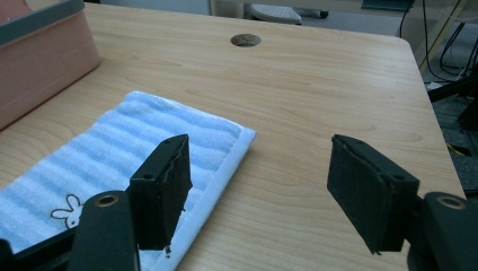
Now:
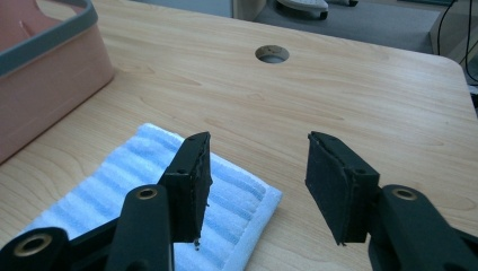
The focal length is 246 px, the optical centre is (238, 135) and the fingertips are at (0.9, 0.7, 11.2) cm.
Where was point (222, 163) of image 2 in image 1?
[202, 115]
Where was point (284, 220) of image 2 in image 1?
[260, 159]
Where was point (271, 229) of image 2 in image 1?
[248, 166]
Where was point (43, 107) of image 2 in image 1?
[35, 83]
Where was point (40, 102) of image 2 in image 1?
[32, 77]
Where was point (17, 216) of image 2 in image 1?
[10, 172]
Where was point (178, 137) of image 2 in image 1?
[162, 98]
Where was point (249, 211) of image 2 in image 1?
[227, 146]
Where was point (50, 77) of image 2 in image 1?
[41, 54]
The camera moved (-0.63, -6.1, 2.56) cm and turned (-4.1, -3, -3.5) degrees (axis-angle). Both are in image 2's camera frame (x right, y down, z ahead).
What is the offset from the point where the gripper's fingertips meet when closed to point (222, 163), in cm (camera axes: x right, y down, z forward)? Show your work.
Match in image 1: (202, 115)
Lens distortion: small
Without the rotation = (202, 115) rotated by (4.1, 3, 3.5) degrees = (217, 96)
Parallax in y = 96 - 163 = -67 px
Pixels from centre = 96 - 135 = -39 px
Depth = (focal length * move down - pixels from centre * move ahead) / parallax = (246 * (-6.1) - (-39) * 2.56) / (-67) = (-1500.6 - (-99.84)) / (-67) = -1400.76 / (-67) = 20.9 cm
Right of the camera = (x - centre x) * depth / focal length = (222 - 238) * 20.9 / 246 = -1.4 cm
Down from the camera = (y - centre y) * depth / focal length = (163 - 135) * 20.9 / 246 = 2.4 cm
Offset = (right, down, depth) - fingertips = (-1.4, 2.4, 20.9) - (0.9, 0.7, 11.2) = (-2.3, 1.7, 9.7) cm
Would closing now pinch that exact spot? no
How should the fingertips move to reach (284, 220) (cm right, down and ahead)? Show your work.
Match in image 1: (260, 159)
Lens distortion: small
Without the rotation = (260, 159) rotated by (4.1, 3, 3.5) degrees = (272, 143)
Parallax in y = 143 - 220 = -77 px
Pixels from centre = 143 - 135 = 8 px
Depth = (focal length * move down - pixels from centre * move ahead) / parallax = (246 * (-6.1) - 8 * 2.56) / (-77) = (-1500.6 - 20.48) / (-77) = -1521.08 / (-77) = 19.8 cm
Right of the camera = (x - centre x) * depth / focal length = (284 - 238) * 19.8 / 246 = 3.7 cm
Down from the camera = (y - centre y) * depth / focal length = (220 - 135) * 19.8 / 246 = 6.8 cm
Offset = (right, down, depth) - fingertips = (3.7, 6.8, 19.8) - (0.9, 0.7, 11.2) = (2.8, 6.1, 8.6) cm
Would closing now pinch that exact spot? no
